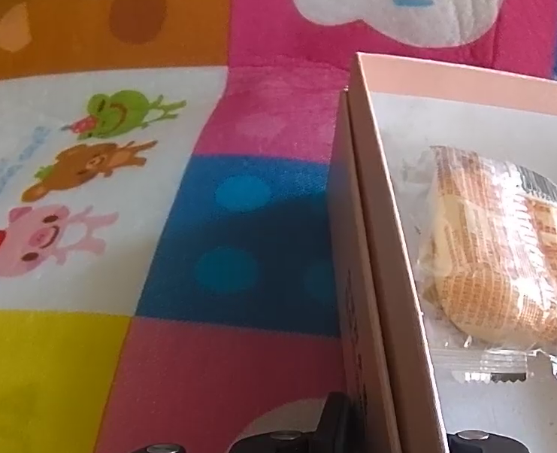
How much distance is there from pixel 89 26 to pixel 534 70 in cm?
27.2

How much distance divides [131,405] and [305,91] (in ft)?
0.653

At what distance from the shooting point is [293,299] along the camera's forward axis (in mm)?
195

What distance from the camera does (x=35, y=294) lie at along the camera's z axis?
202mm

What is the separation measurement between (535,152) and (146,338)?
0.168m

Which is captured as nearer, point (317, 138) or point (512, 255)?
point (512, 255)

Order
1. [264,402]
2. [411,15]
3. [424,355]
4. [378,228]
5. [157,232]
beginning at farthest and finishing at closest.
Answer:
1. [411,15]
2. [157,232]
3. [264,402]
4. [378,228]
5. [424,355]

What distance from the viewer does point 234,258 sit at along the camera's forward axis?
210 mm

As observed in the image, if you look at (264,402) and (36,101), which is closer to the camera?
(264,402)

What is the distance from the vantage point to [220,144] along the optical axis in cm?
26.8

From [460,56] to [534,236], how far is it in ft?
0.566

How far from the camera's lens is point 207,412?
16.2 centimetres

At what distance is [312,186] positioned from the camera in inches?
9.41

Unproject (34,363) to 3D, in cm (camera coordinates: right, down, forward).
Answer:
(-8.5, 4.4, 17.6)

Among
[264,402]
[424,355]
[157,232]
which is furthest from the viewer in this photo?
[157,232]

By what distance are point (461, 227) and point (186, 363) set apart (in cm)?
9.8

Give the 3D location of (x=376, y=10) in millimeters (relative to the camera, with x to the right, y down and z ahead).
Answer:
(54, -128, 311)

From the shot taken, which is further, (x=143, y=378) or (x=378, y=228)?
(x=143, y=378)

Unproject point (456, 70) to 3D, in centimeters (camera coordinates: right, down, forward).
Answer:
(6.4, -5.9, 19.7)

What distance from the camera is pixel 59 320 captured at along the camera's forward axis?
0.190m

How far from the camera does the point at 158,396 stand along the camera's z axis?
0.544ft

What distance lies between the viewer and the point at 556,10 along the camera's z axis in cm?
29.6
